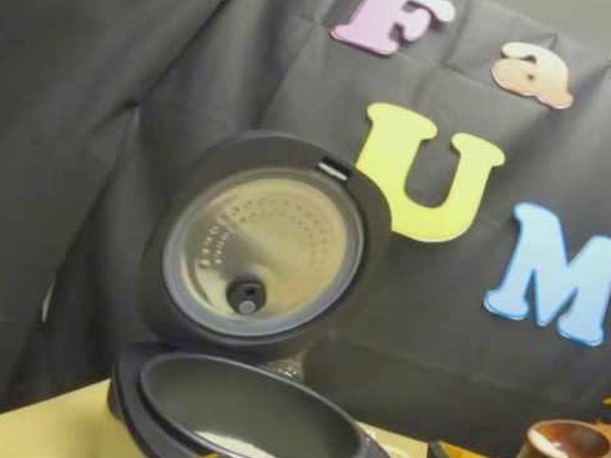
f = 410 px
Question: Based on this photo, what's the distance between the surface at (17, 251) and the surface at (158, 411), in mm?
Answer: About 604 mm.

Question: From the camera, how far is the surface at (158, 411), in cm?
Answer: About 24.8 cm.

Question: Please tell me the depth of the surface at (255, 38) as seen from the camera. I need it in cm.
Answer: About 98.9 cm.

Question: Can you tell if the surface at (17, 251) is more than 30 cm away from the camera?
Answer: Yes.

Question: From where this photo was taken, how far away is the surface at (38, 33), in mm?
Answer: About 535 mm.

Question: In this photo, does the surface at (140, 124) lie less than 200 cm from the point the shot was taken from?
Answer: Yes.

